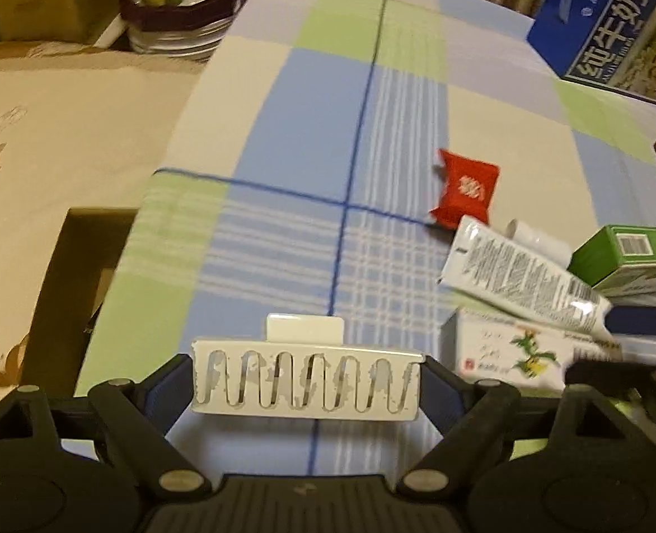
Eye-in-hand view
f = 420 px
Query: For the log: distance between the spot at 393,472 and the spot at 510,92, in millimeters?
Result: 375 millimeters
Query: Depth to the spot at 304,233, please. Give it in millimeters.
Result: 251 millimeters
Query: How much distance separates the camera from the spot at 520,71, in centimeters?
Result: 40.8 centimeters
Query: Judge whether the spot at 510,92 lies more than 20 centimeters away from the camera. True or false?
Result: true
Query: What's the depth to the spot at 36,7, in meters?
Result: 0.656 meters
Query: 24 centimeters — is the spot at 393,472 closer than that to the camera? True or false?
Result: true
